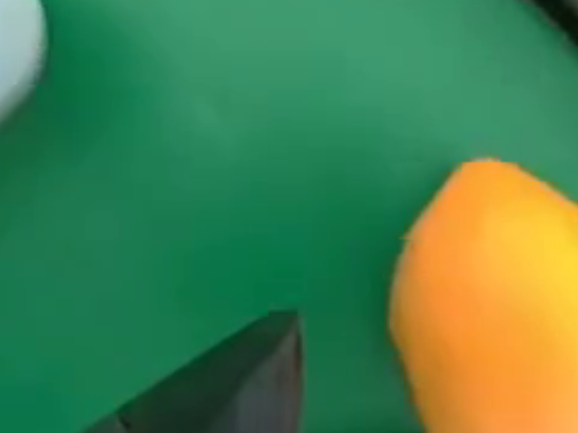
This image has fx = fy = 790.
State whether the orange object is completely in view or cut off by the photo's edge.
cut off by the edge
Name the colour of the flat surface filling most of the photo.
The surface is green.
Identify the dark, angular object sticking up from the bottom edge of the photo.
It appears to be a finger of the gripper.
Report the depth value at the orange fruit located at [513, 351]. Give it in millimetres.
152
